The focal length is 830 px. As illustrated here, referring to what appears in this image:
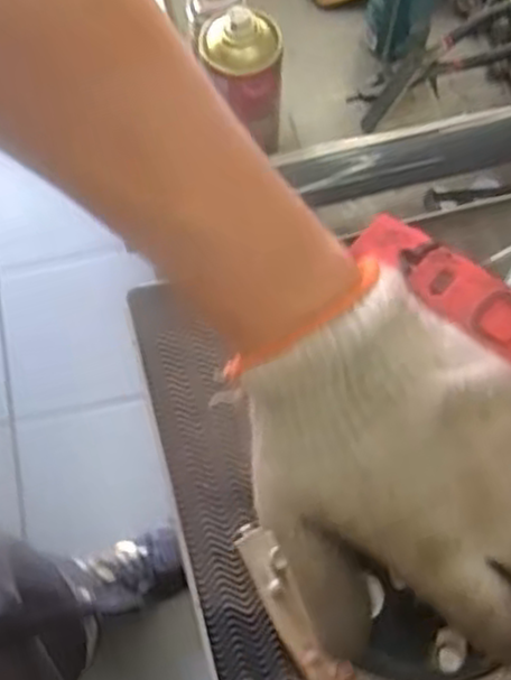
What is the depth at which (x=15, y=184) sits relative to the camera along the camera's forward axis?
5.224 ft

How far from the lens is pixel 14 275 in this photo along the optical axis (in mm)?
1548

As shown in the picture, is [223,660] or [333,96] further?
[333,96]

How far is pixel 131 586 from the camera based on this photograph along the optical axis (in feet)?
4.239

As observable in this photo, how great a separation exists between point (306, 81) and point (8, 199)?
3.114ft

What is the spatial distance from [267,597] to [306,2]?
63.6 cm

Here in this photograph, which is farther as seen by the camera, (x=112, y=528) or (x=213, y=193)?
(x=112, y=528)

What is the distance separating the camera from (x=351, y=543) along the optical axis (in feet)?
1.061

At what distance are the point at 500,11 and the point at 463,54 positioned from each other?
0.057 m

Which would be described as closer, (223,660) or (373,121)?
(223,660)

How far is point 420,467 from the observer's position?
11.74 inches

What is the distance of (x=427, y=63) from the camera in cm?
76.0

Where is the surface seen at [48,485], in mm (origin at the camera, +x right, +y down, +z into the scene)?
(-352, 247, 1391)

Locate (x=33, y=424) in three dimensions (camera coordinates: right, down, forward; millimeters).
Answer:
(-395, 149, 1449)

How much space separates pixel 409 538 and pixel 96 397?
3.948 ft

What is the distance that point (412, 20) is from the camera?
0.756m

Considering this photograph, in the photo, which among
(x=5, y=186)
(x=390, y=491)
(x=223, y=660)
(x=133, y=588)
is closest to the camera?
(x=390, y=491)

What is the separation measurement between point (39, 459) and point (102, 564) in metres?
0.226

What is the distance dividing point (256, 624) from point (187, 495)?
98 millimetres

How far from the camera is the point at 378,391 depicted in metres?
0.309

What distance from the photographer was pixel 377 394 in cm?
31.0

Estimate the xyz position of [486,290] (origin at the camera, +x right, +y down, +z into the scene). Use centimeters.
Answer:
(16.3, -3.5, 59.4)

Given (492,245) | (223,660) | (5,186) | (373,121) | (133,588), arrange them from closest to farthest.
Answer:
(223,660) < (492,245) < (373,121) < (133,588) < (5,186)
